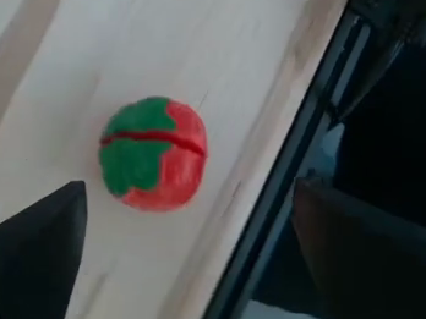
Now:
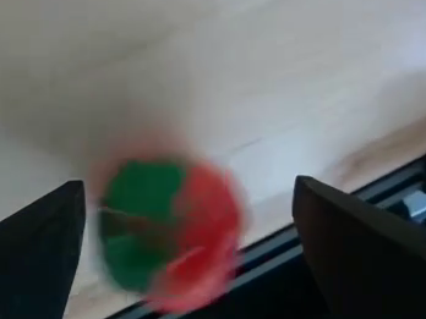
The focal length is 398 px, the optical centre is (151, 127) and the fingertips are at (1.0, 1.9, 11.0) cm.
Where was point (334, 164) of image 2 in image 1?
[283, 60]
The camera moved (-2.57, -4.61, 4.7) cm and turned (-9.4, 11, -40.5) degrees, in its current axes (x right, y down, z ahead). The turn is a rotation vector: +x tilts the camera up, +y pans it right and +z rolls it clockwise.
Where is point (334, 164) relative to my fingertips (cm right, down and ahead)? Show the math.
Match in image 1: (283, 60)
Lens distortion: small
Corrected for the turn = (283, 60) rotated by (9.4, -11, 40.5) degrees = (243, 76)
Shift in x = 243 - 334 = -91 px
Pixels from centre = 243 - 151 = 92 px
Depth = (focal length * move right - pixels from centre * move ahead) / shift = (398 * (-2.57) - 92 * 4.7) / (-91) = (-1022.86 - 432.4) / (-91) = -1455.26 / (-91) = 16.0 cm
Right of the camera = (x - centre x) * depth / focal length = (334 - 151) * 16.0 / 398 = 7.4 cm
Down from the camera = (y - centre y) * depth / focal length = (164 - 127) * 16.0 / 398 = 1.5 cm
From the fingertips = (right, down, depth) - fingertips = (7.4, 1.5, 16.0) - (1.0, 1.9, 11.0) = (6.4, -0.4, 5.0) cm
Between the fingers? no
